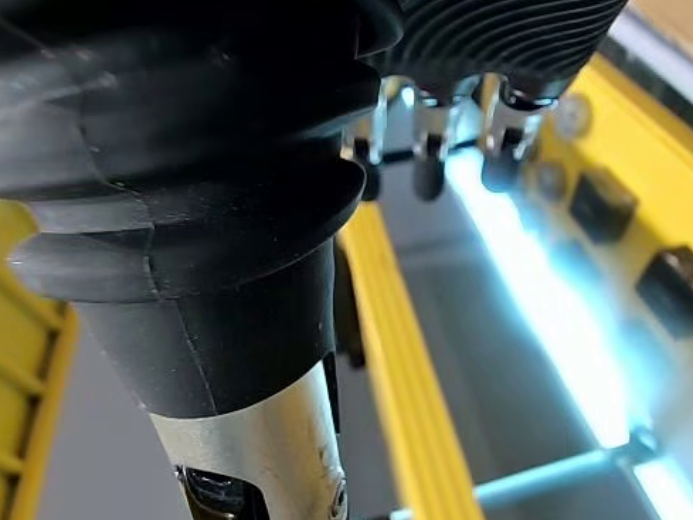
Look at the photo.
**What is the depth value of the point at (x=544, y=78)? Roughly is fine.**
about 12 centimeters

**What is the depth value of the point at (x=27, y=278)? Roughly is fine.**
about 7 centimeters

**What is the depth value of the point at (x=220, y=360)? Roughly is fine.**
about 8 centimeters

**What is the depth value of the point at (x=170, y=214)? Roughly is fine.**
about 6 centimeters

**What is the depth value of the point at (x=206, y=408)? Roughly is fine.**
about 9 centimeters

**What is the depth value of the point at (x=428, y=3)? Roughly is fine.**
about 9 centimeters

